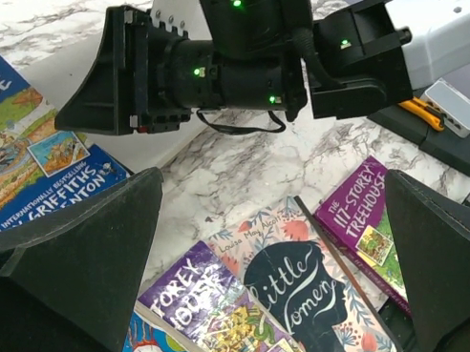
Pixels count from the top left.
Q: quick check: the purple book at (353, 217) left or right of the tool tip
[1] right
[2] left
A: 1
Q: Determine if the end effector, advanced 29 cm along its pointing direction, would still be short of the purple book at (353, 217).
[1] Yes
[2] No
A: 2
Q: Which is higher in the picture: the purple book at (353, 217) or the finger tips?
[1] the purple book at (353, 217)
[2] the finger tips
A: 2
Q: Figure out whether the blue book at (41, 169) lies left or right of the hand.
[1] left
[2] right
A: 1
